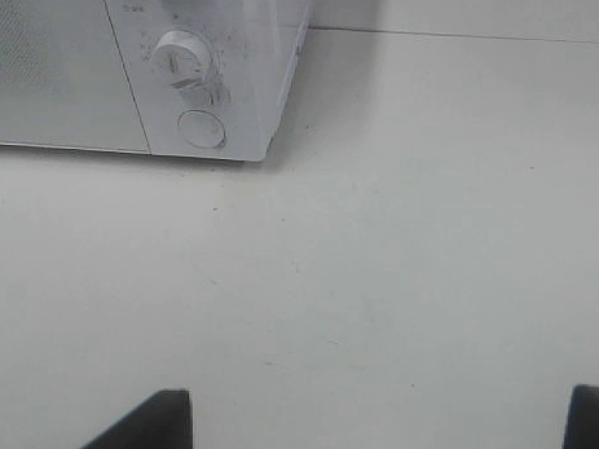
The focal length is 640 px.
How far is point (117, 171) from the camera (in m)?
0.540
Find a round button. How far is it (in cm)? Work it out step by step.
Pixel: (199, 126)
Opposite edges: (179, 129), (224, 129)
Apparent size = 224 - 179 = 45 px
Physical size ≈ 3.6 cm
Distance from the camera = focal length × physical size / apparent size = 640 × 3.6 / 45 = 51.2 cm
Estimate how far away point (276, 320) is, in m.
0.441
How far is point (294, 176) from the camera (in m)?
0.542
